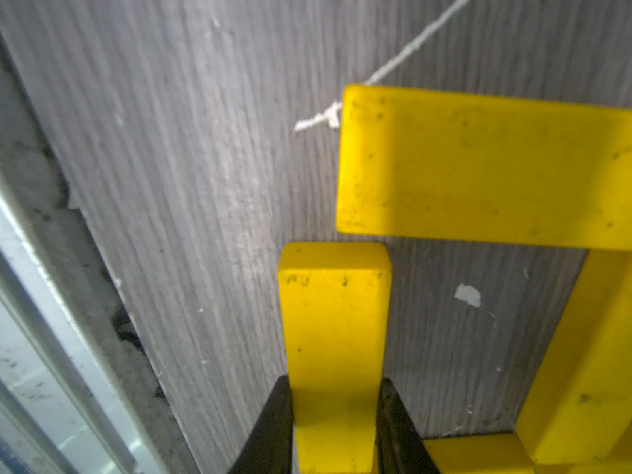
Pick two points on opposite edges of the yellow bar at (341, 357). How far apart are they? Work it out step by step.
Physical span ≈ 2.8 cm
Endpoints: (287, 357), (382, 357)
Span in the image = 382 − 287 = 95 px
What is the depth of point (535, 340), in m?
0.10
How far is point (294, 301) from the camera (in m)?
0.07
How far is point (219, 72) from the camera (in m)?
0.06
